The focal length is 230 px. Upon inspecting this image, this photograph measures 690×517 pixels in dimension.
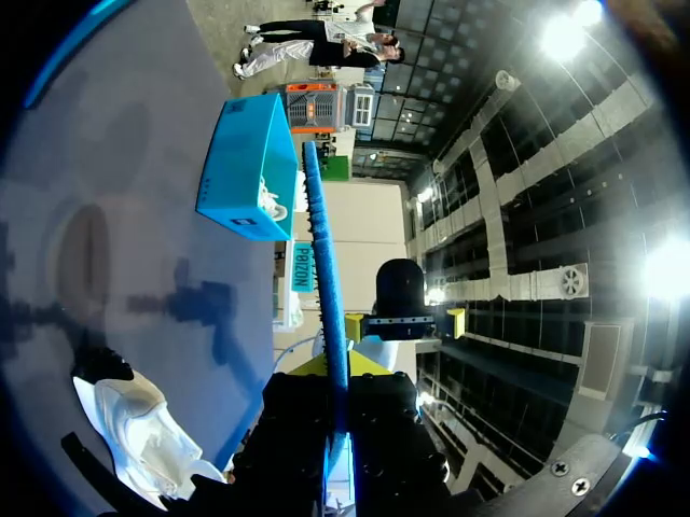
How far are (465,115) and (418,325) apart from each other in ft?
25.44

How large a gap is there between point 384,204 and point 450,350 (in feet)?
16.90

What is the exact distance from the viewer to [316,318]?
87.62 inches

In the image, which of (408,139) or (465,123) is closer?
(465,123)

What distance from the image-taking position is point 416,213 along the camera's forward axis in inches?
312.56

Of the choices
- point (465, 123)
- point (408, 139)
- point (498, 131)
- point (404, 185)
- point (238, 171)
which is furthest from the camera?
point (404, 185)

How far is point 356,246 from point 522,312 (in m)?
4.45

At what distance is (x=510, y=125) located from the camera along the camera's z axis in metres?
3.87

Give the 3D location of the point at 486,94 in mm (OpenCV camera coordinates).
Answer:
(4042, -4780, 4095)

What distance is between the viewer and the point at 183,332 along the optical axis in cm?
33.8

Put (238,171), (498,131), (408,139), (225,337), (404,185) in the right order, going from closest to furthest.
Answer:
(238,171), (225,337), (498,131), (408,139), (404,185)

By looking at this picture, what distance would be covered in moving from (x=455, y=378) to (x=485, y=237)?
4253 millimetres

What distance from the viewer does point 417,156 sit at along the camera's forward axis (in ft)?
24.98

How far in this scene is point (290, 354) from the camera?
2.04m

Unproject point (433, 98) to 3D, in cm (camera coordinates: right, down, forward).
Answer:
(282.4, -515.1, 531.3)

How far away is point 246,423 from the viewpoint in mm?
567

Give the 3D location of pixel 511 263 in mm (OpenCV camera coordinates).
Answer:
(3917, -9, 4264)

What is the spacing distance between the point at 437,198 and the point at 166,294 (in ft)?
26.86

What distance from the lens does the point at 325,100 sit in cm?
237.6

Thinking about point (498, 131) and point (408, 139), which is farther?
point (408, 139)

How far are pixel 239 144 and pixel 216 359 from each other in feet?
1.61

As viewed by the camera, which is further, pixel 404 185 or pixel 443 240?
pixel 404 185

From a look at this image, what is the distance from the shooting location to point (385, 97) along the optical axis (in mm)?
5542
